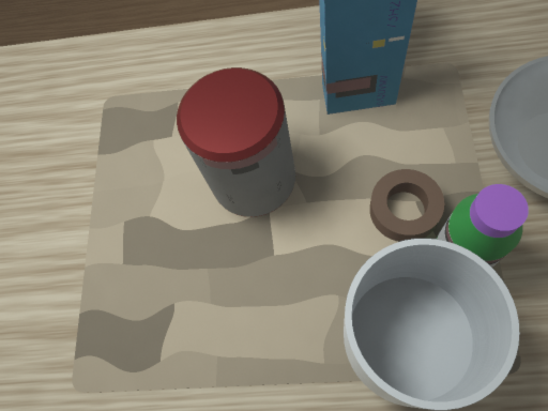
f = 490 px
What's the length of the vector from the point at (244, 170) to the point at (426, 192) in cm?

15cm

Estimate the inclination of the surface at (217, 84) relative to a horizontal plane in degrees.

0°

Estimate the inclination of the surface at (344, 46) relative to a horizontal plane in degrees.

90°

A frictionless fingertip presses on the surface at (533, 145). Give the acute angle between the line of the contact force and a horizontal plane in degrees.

90°

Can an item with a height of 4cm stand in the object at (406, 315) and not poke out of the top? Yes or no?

yes

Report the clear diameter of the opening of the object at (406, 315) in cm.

9cm

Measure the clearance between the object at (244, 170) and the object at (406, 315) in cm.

9cm

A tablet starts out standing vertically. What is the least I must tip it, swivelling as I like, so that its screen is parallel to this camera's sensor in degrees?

67°

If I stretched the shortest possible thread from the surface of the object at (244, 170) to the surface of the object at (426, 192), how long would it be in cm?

7cm

